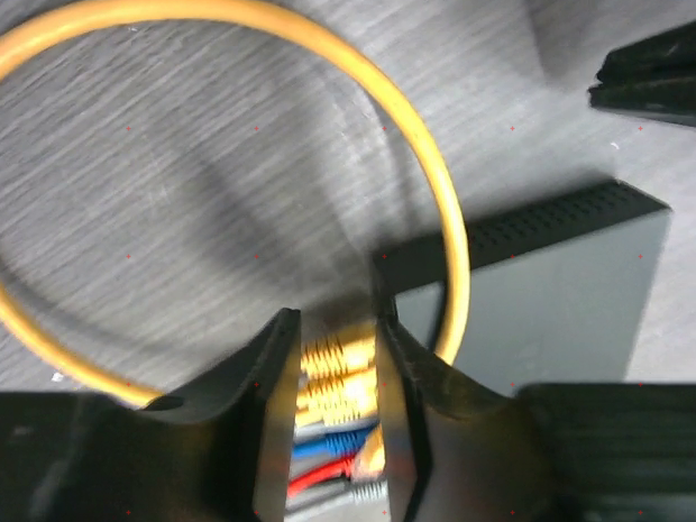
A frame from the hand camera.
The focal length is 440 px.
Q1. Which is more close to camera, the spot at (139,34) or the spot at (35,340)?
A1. the spot at (139,34)

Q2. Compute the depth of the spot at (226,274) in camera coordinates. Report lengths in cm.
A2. 15.3 cm

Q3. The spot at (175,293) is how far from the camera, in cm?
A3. 15.2 cm

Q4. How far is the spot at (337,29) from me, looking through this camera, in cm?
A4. 11.9 cm

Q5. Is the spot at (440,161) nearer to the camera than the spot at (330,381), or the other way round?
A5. the spot at (440,161)

